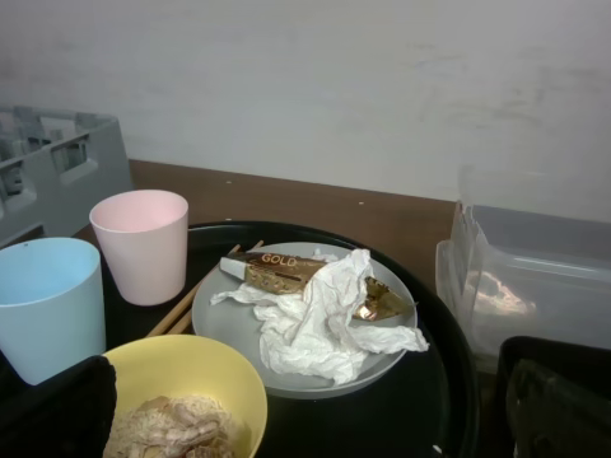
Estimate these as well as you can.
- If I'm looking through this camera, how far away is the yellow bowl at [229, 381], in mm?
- about 262 mm
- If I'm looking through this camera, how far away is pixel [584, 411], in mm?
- about 69 mm
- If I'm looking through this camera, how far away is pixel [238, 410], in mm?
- about 255 mm
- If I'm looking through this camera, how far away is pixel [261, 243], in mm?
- about 450 mm
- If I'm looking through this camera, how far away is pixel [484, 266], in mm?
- about 311 mm
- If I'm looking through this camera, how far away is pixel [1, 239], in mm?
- about 383 mm
